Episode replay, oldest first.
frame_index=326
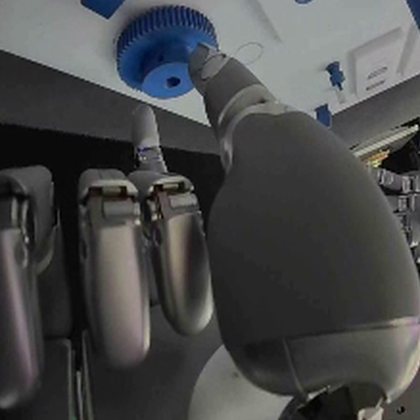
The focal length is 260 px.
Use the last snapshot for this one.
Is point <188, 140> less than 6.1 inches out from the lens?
no
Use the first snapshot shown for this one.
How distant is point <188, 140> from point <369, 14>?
8.9 inches
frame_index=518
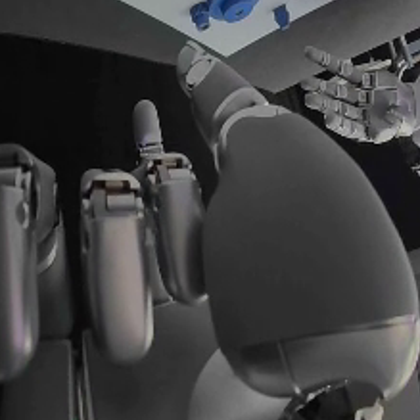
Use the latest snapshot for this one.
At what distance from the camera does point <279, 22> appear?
11.2 inches
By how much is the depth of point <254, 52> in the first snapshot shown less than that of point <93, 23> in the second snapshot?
1.9 inches
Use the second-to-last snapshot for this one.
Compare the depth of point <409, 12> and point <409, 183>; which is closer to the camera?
point <409, 12>
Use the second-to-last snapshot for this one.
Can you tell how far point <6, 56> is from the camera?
4.3 inches
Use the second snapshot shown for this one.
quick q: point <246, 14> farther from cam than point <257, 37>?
no
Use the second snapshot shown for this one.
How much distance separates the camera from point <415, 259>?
92.3 inches
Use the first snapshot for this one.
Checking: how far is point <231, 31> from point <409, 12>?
6.1 inches
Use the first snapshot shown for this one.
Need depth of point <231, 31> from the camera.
5.4 inches
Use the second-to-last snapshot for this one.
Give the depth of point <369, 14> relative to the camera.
4.9 inches
